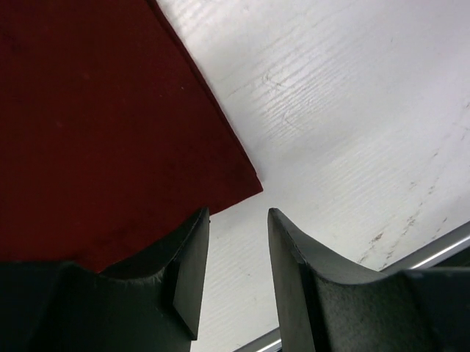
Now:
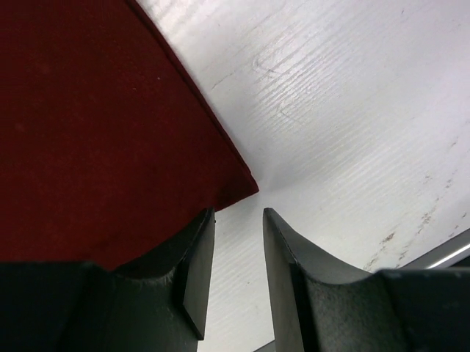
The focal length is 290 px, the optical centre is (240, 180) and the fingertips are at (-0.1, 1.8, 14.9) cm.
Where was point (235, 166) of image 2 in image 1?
[242, 167]
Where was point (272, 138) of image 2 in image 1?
[276, 142]
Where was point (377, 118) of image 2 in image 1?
[369, 129]
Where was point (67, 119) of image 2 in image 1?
[100, 118]
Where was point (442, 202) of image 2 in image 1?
[425, 206]
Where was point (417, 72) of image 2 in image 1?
[404, 90]
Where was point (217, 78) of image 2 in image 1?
[232, 89]
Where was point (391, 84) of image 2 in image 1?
[381, 100]
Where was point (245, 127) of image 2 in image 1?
[254, 132]
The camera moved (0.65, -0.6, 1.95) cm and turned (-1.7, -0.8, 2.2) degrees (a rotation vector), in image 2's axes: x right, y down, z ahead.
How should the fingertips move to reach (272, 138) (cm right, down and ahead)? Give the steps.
Match in image 1: (276, 142)
Lens distortion: small
With the camera's turn undone = (276, 142) rotated by (1.7, 0.8, -2.2) degrees = (279, 132)
Parallax in x = 279 - 272 = 7 px, too small to triangulate
Estimated depth: about 14.8 cm
Right of the camera = (x - centre x) * depth / focal length = (272 - 240) * 14.8 / 290 = 1.6 cm
Down from the camera = (y - centre y) * depth / focal length = (138 - 180) * 14.8 / 290 = -2.1 cm
From the fingertips = (right, down, depth) - fingertips = (1.6, -2.1, 14.8) - (-0.1, 1.8, 14.9) = (1.7, -3.9, -0.1) cm
Between the fingers? no
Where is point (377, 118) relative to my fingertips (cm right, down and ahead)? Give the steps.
Match in image 1: (369, 129)
Lens distortion: small
With the camera's turn undone = (369, 129) rotated by (1.7, 0.8, -2.2) degrees = (372, 115)
Parallax in x = 372 - 377 = -5 px, too small to triangulate
Estimated depth: about 14.8 cm
Right of the camera = (x - centre x) * depth / focal length = (377 - 240) * 14.8 / 290 = 7.0 cm
Down from the camera = (y - centre y) * depth / focal length = (118 - 180) * 14.8 / 290 = -3.2 cm
From the fingertips = (right, down, depth) - fingertips = (7.0, -3.2, 14.8) - (-0.1, 1.8, 14.9) = (7.1, -5.0, -0.1) cm
Between the fingers? no
